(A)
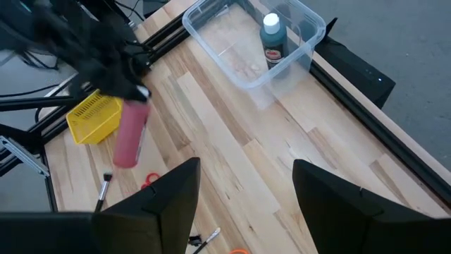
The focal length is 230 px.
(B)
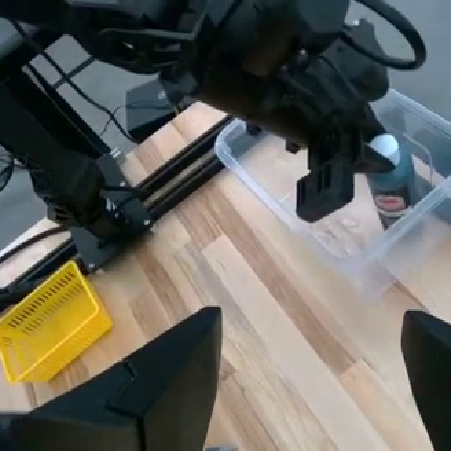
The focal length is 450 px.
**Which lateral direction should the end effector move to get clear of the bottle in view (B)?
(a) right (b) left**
b

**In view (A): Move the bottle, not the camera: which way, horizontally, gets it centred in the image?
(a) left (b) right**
b

